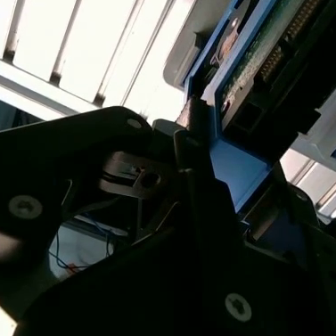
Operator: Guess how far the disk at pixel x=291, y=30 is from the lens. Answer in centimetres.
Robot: 10 cm.
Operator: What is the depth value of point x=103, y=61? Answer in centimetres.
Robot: Looks like 29 cm.
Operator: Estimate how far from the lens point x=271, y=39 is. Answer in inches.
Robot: 4 in, roughly.
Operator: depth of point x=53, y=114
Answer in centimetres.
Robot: That's 33 cm.
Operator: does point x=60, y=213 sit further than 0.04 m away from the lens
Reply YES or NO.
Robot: YES
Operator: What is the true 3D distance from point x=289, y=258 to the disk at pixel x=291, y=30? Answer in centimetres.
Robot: I'd say 7 cm.
